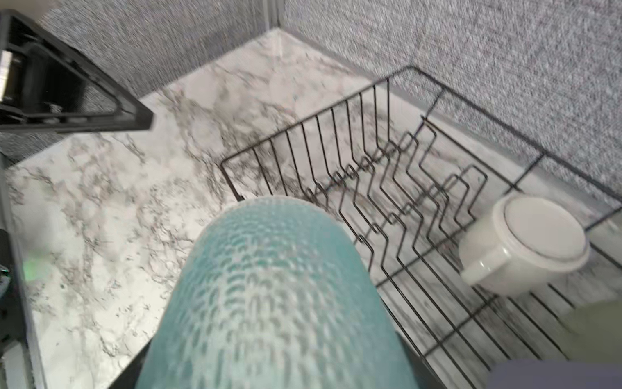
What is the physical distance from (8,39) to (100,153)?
0.434 m

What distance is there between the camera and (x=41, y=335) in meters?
0.319

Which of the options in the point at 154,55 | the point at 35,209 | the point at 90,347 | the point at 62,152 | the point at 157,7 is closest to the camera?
the point at 90,347

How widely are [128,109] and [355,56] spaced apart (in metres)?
0.609

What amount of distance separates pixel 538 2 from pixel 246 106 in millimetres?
473

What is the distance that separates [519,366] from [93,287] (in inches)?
20.11

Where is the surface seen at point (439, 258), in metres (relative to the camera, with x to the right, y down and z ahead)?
(0.171, 0.082, 0.405)

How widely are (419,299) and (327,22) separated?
0.614 metres

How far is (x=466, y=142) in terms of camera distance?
0.525 metres

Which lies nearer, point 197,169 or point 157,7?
point 197,169

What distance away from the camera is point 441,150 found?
1.684ft

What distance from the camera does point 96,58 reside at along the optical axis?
0.533 meters

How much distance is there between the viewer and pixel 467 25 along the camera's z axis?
49.3cm

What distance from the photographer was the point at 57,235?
1.299 ft

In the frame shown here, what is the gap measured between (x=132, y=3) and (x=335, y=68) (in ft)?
1.498

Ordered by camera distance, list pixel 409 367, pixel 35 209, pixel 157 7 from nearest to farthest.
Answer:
pixel 409 367 < pixel 35 209 < pixel 157 7

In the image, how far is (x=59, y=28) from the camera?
1.520 feet

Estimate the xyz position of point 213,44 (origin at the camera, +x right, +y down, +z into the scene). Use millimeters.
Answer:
(-267, -381, 708)

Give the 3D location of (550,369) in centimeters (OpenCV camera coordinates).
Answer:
(19.4, 13.5, 26.0)

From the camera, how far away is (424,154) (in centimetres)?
50.5

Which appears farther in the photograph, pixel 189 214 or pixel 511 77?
pixel 511 77

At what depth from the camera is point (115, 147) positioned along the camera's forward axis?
0.499 metres
